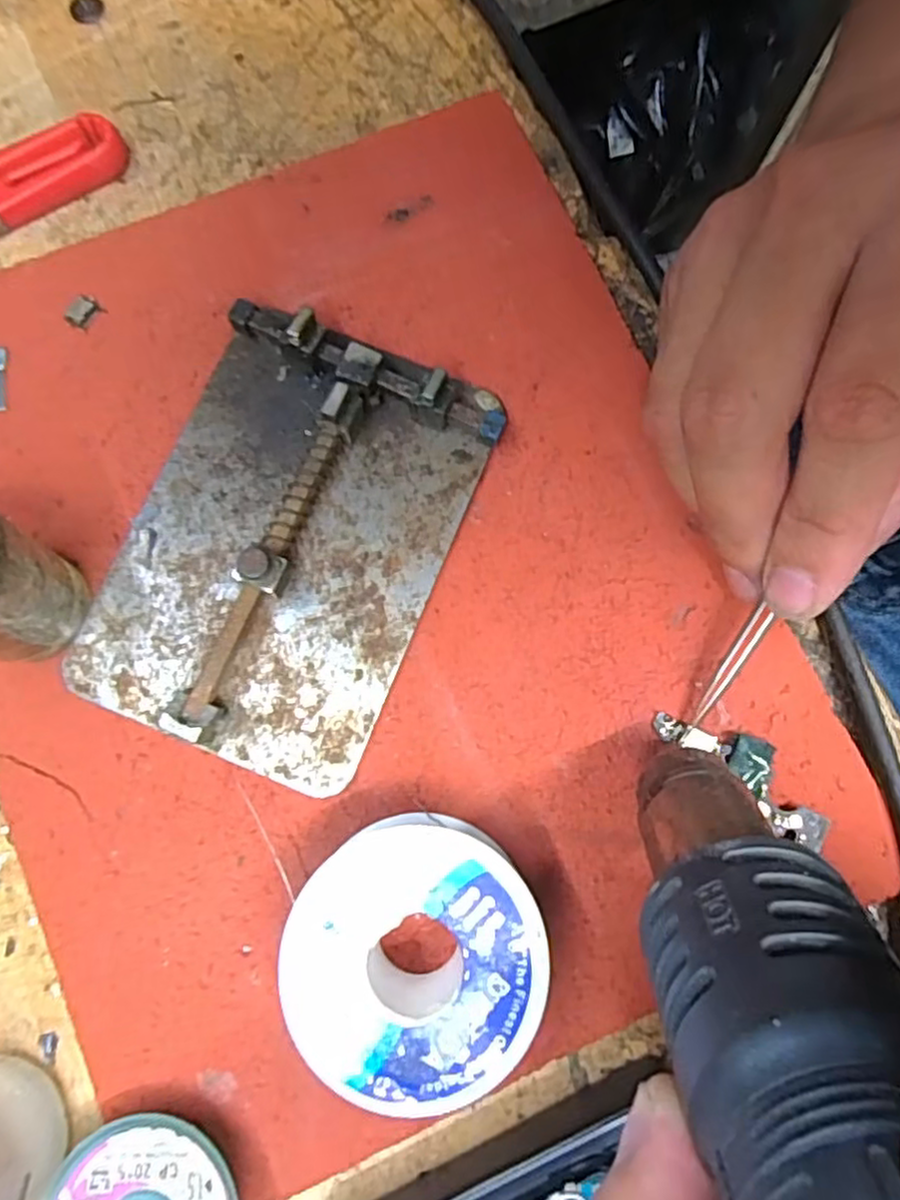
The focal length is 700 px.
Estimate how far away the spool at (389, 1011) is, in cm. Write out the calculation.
Edge pixels: (414, 812), (414, 1119)
True size ≈ 6.9 cm
Size in pixels = 1119 - 812 = 307 px
Depth = focal length * true size / size in pixels = 700 * 6.9 / 307 = 15.7 cm
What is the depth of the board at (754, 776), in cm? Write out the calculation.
Edge pixels: (657, 713), (822, 849)
True size ≈ 5.5 cm
Size in pixels = sqrt((822 - 657)^2 + (849 - 713)^2) = 214 px
Depth = focal length * true size / size in pixels = 700 * 5.5 / 214 = 18.0 cm
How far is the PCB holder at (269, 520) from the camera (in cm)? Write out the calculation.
Edge pixels: (374, 347), (194, 743)
True size ≈ 11.3 cm
Size in pixels = sqrt((374 - 194)^2 + (743 - 347)^2) = 435 px
Depth = focal length * true size / size in pixels = 700 * 11.3 / 435 = 18.2 cm
